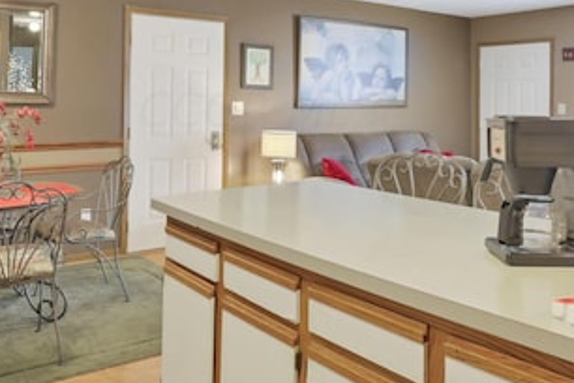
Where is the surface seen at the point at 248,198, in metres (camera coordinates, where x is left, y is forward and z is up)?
(0.16, 2.39, -0.02)

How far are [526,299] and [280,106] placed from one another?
4757 millimetres

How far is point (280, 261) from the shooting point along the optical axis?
172cm

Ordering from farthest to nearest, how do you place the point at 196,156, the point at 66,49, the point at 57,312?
the point at 196,156 > the point at 66,49 > the point at 57,312

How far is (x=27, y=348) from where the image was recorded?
10.1 ft

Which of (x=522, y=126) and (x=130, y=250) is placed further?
(x=130, y=250)

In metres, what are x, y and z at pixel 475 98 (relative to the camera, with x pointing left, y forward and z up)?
(-2.44, 7.48, 1.24)

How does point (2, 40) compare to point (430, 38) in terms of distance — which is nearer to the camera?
point (2, 40)

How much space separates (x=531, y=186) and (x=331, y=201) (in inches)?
38.5

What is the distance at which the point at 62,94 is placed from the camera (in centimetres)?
449

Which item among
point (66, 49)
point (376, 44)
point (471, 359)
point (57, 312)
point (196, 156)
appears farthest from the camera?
point (376, 44)

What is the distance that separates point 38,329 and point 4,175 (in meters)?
0.97

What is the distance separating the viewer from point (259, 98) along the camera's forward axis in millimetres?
5681

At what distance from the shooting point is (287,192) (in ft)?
8.48

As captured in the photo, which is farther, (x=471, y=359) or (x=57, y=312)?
(x=57, y=312)

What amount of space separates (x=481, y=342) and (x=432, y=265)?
0.30m

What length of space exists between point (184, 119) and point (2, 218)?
210 centimetres

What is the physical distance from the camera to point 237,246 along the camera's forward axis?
74.7 inches

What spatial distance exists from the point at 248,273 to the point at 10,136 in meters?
3.16

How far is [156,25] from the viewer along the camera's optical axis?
4860 mm

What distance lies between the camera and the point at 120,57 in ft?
15.5

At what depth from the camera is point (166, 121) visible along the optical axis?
508cm

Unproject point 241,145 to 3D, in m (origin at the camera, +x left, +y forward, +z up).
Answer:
(0.46, 5.64, 0.47)
